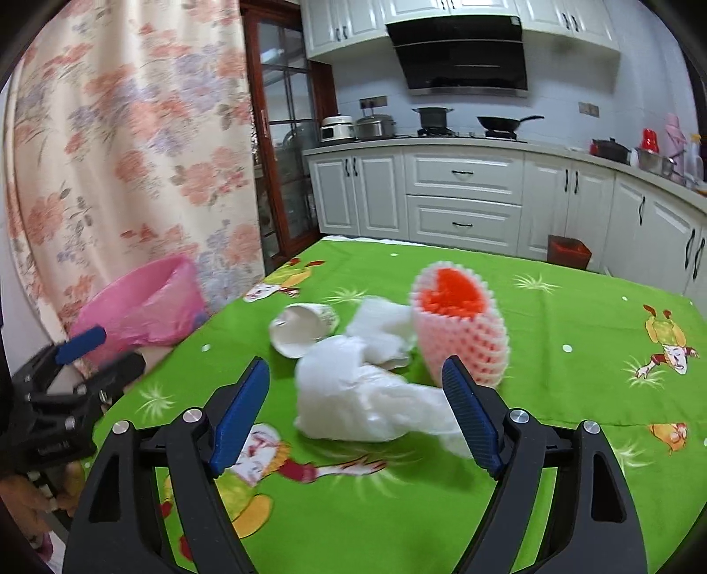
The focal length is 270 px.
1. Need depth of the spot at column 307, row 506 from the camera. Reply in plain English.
The spot at column 307, row 506 sits 0.142 metres from the camera.
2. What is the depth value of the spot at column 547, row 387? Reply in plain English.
The z-distance from the camera to the spot at column 547, row 387 is 0.187 metres.
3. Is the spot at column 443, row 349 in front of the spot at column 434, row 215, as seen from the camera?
Yes
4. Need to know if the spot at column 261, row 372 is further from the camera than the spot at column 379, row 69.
No
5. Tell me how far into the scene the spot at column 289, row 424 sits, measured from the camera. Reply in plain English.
Along the camera's viewing axis, the spot at column 289, row 424 is 0.204 metres out.
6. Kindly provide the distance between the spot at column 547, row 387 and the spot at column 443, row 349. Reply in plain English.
distance from the spot at column 547, row 387 to the spot at column 443, row 349 is roughly 0.119 metres
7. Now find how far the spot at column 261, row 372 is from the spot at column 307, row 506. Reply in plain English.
The real-world distance between the spot at column 307, row 506 and the spot at column 261, row 372 is approximately 0.119 metres.
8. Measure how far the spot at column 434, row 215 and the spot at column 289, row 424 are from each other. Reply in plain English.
The distance of the spot at column 434, row 215 from the spot at column 289, row 424 is about 1.641 metres.
